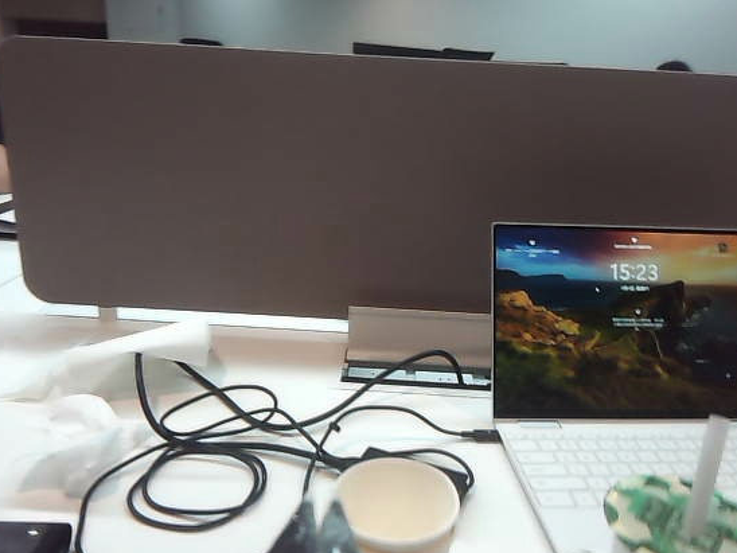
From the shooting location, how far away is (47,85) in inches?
28.40

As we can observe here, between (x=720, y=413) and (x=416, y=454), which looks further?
(x=720, y=413)

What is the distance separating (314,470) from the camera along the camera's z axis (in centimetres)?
52.9

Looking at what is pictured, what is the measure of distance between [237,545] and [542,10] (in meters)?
4.61

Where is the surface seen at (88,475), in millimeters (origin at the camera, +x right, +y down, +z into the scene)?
(-228, 162, 504)

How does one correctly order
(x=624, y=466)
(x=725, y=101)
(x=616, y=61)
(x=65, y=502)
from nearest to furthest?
(x=65, y=502)
(x=624, y=466)
(x=725, y=101)
(x=616, y=61)

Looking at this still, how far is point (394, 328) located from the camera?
0.76 meters

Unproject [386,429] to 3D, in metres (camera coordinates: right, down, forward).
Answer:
(0.018, 0.150, 0.595)

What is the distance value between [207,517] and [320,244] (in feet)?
1.24

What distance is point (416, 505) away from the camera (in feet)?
1.20

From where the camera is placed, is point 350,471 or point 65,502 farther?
point 65,502

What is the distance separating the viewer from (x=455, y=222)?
0.75 meters

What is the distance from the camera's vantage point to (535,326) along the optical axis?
616 mm

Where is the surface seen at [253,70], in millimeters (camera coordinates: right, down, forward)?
(-131, -235, 704)

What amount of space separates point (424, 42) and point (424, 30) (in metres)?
0.08

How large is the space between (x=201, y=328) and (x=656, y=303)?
1.553 feet

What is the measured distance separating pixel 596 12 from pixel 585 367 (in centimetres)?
440.9

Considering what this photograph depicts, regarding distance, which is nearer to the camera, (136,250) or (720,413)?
(720,413)

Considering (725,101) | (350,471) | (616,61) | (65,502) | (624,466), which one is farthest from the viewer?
(616,61)

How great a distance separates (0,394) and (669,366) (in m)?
0.68

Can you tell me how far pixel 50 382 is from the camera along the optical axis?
62.3 cm

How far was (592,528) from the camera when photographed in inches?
18.28

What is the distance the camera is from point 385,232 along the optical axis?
757mm
